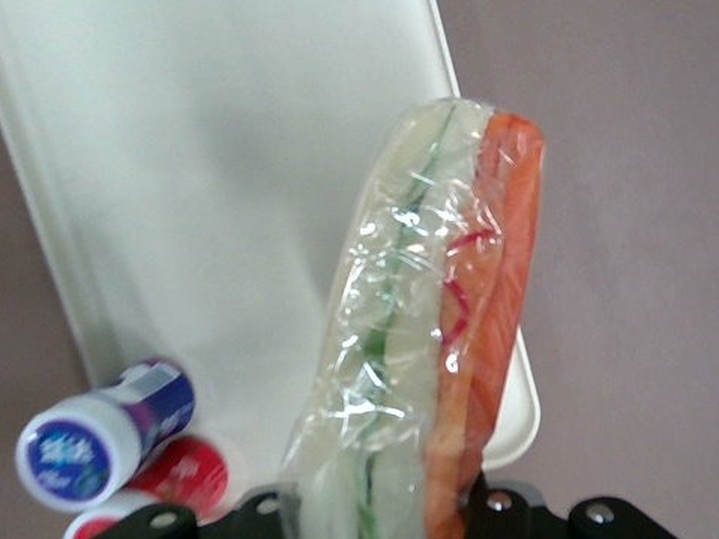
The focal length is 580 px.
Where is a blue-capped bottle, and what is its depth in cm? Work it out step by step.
Pixel: (86, 445)
Edges: (84, 394), (131, 476)
Size in the image = √((131 − 84)² + (476 − 394)²) = 95 px
Real size ≈ 4.9 cm
Depth = focal length × real size / size in the image = 580 × 4.9 / 95 = 29.9 cm
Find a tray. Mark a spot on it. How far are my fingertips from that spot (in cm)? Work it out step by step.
Where the fingertips would meet: at (404, 452), depth ≈ 15.5 cm
Tray: at (210, 102), depth ≈ 33.8 cm
Ahead = object depth − fingertip depth = 33.8 − 15.5 = 18.3 cm
Right of the fingertips ≈ -12.5 cm
Down from the fingertips ≈ -14.2 cm
Distance = √(ahead² + right² + down²) = √(18.3² + (-12.5)² + (-14.2)²) = 26.3 cm
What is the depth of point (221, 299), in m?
0.355
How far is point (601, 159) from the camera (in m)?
0.330
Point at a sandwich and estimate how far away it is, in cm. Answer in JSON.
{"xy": [422, 343], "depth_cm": 12.0}
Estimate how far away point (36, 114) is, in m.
0.346
